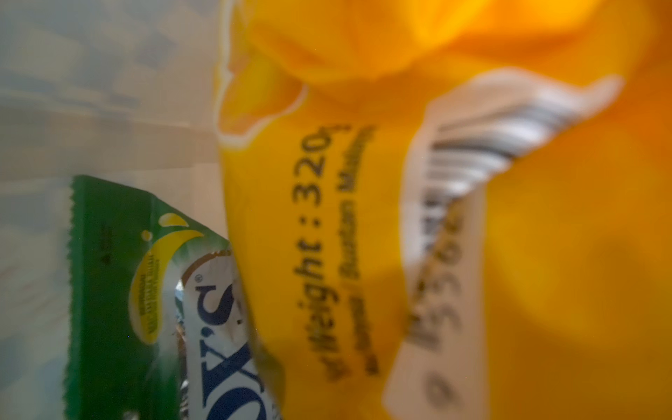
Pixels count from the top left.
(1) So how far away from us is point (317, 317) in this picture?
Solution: 9.3cm
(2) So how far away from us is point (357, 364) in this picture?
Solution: 8.9cm
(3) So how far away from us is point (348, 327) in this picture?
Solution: 9.0cm
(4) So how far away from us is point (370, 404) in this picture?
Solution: 5.8cm
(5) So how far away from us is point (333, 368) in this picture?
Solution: 9.1cm
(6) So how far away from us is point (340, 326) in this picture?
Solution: 9.1cm
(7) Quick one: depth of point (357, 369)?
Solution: 8.9cm
